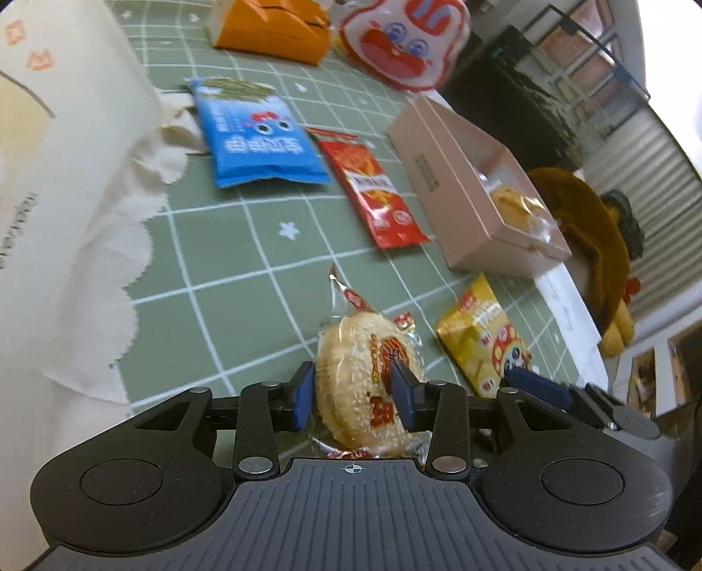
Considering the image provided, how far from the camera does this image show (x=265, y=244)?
19.9 cm

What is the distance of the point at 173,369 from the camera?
13.6 cm

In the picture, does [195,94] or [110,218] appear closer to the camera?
[110,218]

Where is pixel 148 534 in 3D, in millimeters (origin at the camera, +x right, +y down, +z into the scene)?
(-34, 41, 35)

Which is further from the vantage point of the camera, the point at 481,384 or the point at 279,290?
the point at 481,384

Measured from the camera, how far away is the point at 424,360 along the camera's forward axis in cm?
22.3

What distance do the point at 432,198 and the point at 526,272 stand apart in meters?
0.160

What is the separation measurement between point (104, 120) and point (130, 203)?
5.3 cm

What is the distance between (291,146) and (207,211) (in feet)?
0.294

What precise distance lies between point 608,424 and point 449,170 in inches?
10.10

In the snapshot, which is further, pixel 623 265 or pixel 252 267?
pixel 623 265

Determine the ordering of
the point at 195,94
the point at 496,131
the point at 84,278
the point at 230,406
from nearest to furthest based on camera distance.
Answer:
1. the point at 230,406
2. the point at 84,278
3. the point at 195,94
4. the point at 496,131

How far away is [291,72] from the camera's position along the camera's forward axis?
1.077 feet

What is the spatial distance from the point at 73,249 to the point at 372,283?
0.189m

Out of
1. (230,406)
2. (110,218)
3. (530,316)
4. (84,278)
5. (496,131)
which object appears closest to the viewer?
(230,406)

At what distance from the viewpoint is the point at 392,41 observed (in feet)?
1.350

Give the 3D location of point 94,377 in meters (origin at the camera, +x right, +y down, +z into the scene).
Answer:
(-0.114, 0.039, 0.110)

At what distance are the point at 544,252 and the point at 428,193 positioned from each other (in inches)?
5.99

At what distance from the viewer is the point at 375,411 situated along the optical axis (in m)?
0.134

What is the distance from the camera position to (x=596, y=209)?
69.6 centimetres

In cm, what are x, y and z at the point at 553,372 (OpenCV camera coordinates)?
(23.4, 9.5, 32.1)

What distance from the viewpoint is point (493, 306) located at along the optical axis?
24.3 cm

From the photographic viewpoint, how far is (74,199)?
107 millimetres
